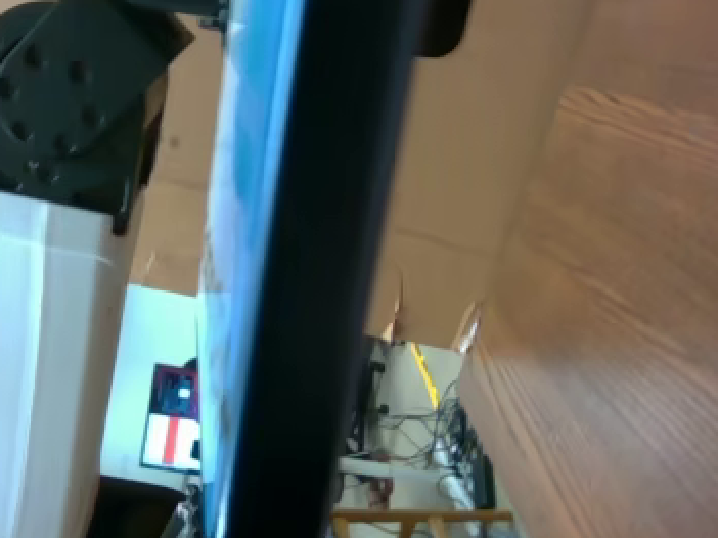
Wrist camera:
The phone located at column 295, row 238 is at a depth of 55 millimeters.
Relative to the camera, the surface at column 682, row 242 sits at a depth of 582 millimeters.
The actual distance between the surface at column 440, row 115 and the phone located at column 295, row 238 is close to 812 millimeters.
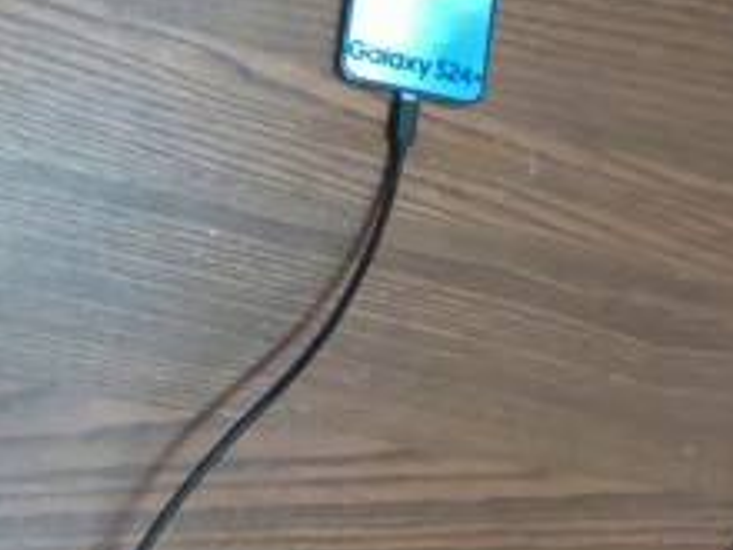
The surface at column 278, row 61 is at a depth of 484 millimeters.
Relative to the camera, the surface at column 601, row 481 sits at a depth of 574 millimeters.
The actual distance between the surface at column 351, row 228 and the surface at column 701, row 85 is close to 218 millimeters.
